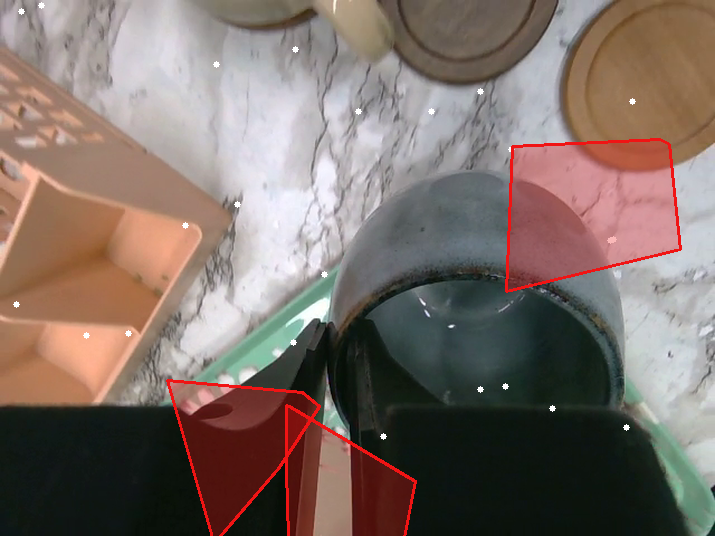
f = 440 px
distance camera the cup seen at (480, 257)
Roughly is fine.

11 cm.

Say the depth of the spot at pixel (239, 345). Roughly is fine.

29 cm.

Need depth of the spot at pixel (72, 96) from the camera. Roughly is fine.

26 cm.

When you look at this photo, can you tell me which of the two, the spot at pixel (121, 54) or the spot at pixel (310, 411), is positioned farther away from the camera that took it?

The spot at pixel (121, 54).

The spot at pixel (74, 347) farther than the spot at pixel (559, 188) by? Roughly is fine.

5 cm.

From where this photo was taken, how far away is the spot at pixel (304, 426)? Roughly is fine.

9 cm.

